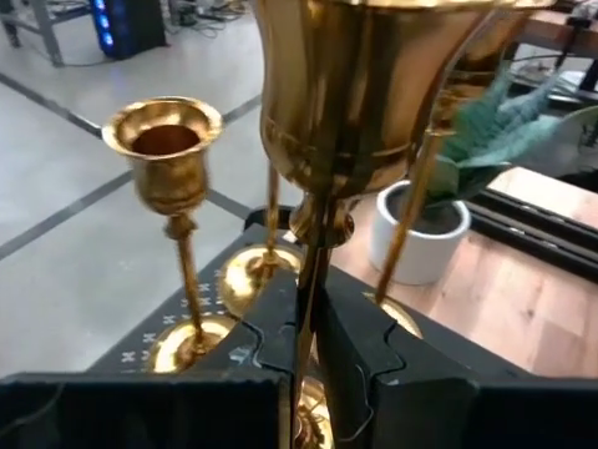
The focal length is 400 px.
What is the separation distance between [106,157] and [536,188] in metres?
1.94

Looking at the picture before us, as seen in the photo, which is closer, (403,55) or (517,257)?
(403,55)

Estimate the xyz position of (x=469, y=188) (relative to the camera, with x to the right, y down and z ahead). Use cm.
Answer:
(14.8, -3.1, 36.4)

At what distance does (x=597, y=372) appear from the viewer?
0.39 m

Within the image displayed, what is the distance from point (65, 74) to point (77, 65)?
14.6 cm

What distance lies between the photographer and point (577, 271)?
0.48m

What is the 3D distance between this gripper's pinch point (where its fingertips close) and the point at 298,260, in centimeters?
15.8

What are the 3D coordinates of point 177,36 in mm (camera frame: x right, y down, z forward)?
(-971, -1495, 3148)

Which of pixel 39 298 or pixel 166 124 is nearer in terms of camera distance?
pixel 166 124

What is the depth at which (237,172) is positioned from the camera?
1948 mm

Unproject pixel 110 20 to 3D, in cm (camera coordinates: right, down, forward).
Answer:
(-124.2, -134.1, 255.7)

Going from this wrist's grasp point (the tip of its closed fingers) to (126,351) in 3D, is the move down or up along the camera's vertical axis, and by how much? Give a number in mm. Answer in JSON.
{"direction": "down", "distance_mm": 54}

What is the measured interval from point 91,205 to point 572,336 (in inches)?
70.25

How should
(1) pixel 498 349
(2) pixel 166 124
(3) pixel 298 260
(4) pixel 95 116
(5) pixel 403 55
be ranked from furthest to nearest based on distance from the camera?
1. (4) pixel 95 116
2. (1) pixel 498 349
3. (3) pixel 298 260
4. (2) pixel 166 124
5. (5) pixel 403 55

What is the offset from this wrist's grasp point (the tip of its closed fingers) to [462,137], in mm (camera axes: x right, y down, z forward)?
(134, -92, 236)

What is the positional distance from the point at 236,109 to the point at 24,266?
56.16 inches

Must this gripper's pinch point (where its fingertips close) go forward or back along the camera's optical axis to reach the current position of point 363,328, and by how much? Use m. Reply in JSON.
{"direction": "back", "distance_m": 0.036}

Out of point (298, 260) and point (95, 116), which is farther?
point (95, 116)

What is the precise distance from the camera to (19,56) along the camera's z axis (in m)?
2.76

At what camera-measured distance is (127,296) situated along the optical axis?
4.585 feet

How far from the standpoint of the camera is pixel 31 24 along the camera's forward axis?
2.60m

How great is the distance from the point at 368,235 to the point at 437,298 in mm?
108

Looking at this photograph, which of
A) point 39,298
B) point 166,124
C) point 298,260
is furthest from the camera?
point 39,298

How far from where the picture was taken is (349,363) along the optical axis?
68mm

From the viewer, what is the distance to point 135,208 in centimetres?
173.1

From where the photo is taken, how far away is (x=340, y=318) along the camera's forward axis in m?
0.08

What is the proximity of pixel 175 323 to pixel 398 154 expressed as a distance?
0.20m
